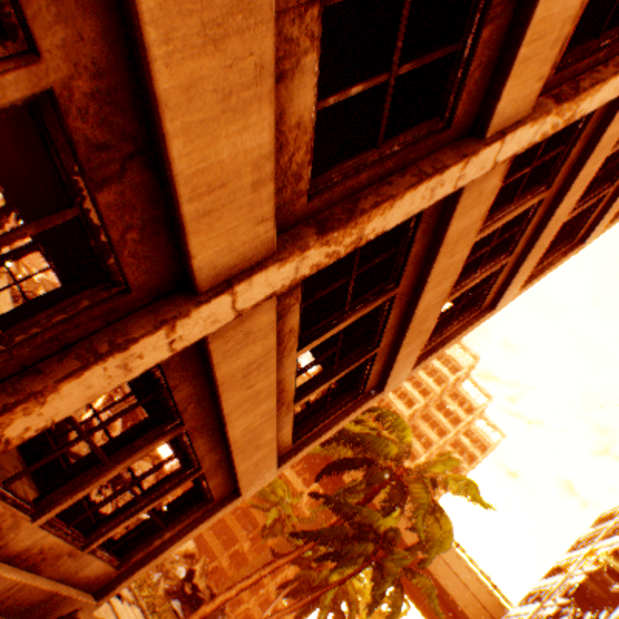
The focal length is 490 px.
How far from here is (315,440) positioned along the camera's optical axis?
317 inches

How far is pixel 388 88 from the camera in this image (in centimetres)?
363

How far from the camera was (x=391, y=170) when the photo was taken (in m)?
4.22

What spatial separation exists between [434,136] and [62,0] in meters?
3.14

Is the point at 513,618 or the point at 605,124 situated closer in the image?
the point at 605,124

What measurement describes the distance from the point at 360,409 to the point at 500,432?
7624cm

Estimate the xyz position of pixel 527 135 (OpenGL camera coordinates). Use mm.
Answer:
(2115, 1680, -5018)

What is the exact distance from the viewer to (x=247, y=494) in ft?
24.9

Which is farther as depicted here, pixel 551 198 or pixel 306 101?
pixel 551 198

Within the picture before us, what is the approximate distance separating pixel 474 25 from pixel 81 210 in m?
3.06

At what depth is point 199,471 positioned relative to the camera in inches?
236

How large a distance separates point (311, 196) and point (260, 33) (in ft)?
4.86

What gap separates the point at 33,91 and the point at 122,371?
5.99 ft

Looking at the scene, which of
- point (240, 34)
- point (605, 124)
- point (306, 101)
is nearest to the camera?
point (240, 34)

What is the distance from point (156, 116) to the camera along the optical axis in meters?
2.35

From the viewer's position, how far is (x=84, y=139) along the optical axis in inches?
90.9

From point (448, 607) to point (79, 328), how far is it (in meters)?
48.0

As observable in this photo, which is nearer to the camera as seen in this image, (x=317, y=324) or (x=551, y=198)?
(x=317, y=324)

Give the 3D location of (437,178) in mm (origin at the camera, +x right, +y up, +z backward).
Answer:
(1102, 1118, -4403)

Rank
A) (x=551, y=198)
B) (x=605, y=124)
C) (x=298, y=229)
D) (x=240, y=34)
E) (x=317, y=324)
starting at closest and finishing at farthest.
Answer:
(x=240, y=34)
(x=298, y=229)
(x=317, y=324)
(x=605, y=124)
(x=551, y=198)

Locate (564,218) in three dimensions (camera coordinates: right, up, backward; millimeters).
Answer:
(4213, 1475, -8458)

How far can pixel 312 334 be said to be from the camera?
5547 millimetres

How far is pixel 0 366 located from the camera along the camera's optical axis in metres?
2.85
